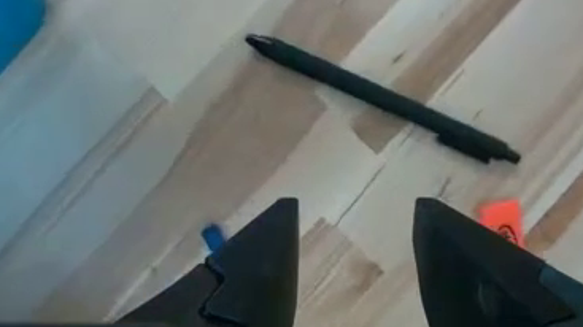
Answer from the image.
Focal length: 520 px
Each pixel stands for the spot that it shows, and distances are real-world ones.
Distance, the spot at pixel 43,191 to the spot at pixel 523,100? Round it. about 23cm
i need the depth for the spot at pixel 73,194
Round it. about 24cm
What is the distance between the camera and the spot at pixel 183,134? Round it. about 24cm
